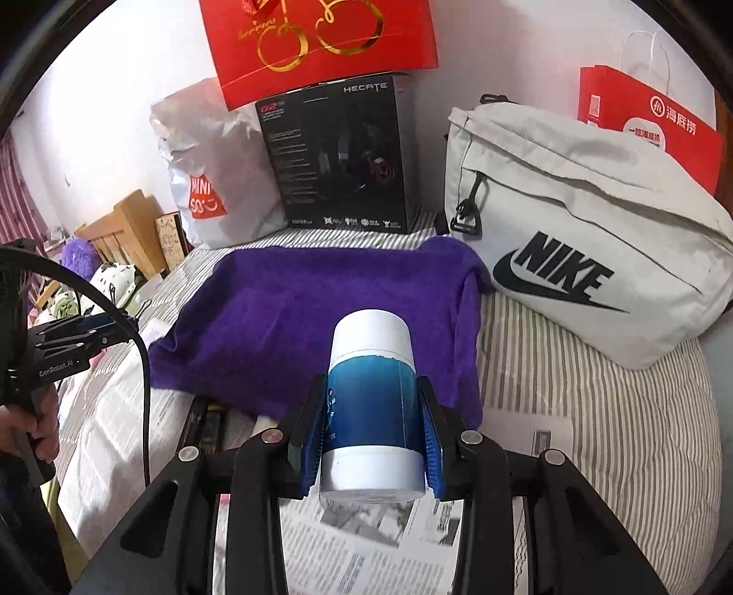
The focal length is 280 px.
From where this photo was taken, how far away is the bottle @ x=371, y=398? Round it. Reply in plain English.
Looks like 9 cm.
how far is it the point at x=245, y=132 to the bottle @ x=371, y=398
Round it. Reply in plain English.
My estimate is 46 cm.
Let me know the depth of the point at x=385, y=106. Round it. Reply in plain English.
It's roughly 27 cm from the lens.
